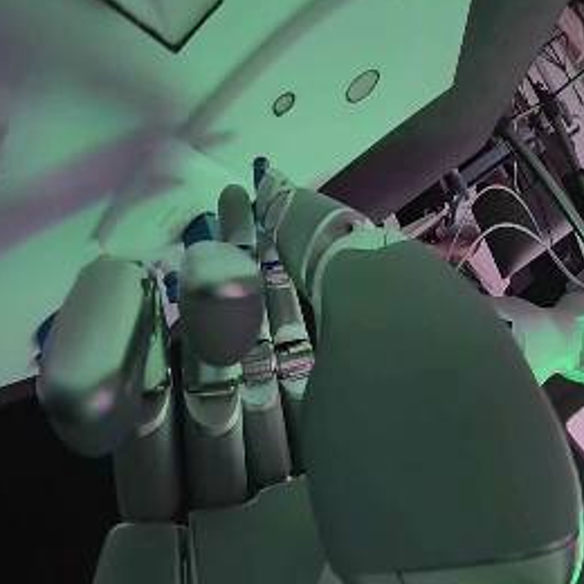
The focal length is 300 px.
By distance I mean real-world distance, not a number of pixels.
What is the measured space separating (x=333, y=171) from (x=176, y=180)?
0.14 meters

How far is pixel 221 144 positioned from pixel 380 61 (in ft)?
0.30

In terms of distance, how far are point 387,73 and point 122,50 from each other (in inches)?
5.48

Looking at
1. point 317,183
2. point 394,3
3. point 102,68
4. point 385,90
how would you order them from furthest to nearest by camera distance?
point 317,183, point 385,90, point 394,3, point 102,68

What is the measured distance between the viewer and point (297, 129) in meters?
0.16

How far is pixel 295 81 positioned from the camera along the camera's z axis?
12.3 centimetres

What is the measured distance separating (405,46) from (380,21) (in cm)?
3.3

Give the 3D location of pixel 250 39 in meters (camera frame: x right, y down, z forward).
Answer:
(-0.018, -0.073, 0.096)

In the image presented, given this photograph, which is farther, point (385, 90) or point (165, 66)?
point (385, 90)

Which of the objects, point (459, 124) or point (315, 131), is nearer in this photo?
point (315, 131)

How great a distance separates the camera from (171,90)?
10.0 cm

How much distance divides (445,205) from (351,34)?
1.54 m

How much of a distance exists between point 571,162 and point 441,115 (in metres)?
0.51

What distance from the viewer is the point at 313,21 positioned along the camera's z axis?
0.10 m

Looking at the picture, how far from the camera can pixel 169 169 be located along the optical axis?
134 millimetres

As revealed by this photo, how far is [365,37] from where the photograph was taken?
11.8 centimetres

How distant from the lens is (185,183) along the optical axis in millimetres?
149

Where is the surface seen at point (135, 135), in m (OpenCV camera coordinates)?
(-0.063, -0.049, 0.107)

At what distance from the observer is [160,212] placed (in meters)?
0.15

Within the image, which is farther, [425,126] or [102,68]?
[425,126]

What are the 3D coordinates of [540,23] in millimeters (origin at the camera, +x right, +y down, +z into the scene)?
(216, -202, 171)

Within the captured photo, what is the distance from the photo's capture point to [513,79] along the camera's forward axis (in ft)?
0.87

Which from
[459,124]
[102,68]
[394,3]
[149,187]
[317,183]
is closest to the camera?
[102,68]
